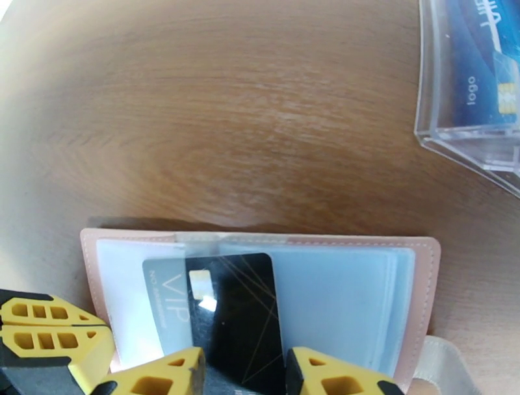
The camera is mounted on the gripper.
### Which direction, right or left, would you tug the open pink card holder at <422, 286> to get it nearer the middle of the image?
left

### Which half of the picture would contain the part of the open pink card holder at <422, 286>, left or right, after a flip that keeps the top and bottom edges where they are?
left

